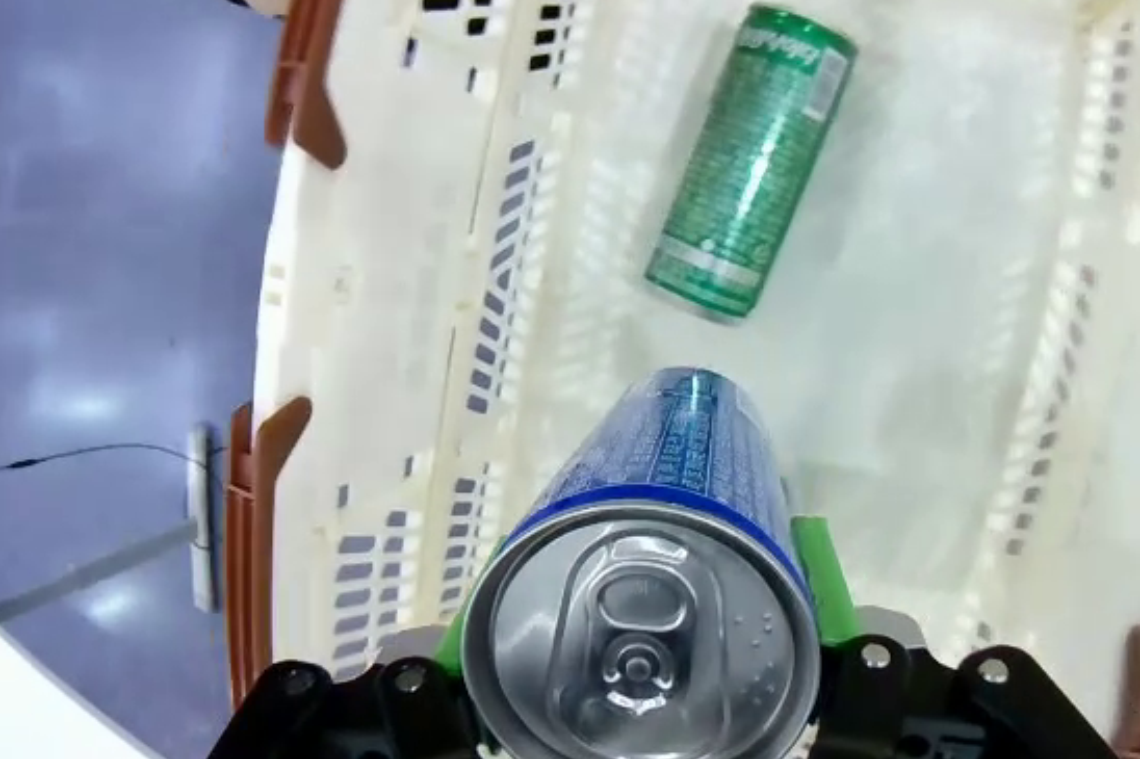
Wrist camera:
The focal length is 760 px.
how long the green can at 752,159 is (millimeters)? Answer: 128 millimeters.
What gripper opening do I need for the green can at 752,159 (millimeters)? Answer: 48 millimeters.
What's the range from the camera to the green can at 752,159 (millimeters)? Answer: 294 millimeters.
